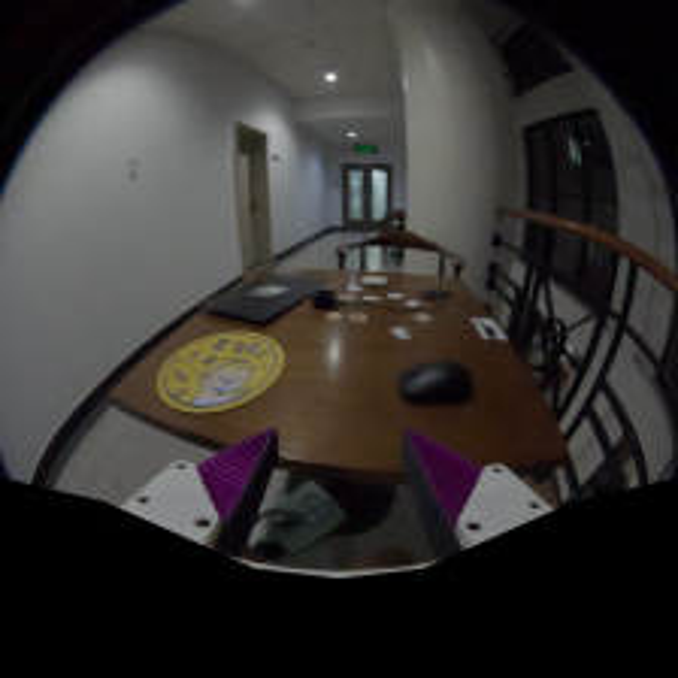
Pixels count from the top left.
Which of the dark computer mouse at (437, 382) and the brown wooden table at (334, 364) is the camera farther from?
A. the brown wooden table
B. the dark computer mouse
A
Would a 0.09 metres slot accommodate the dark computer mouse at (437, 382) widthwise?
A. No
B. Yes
B
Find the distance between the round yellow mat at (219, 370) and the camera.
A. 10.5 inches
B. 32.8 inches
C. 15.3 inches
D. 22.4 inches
C
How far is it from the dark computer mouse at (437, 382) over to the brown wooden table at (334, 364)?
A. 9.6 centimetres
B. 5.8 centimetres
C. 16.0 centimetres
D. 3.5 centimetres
C
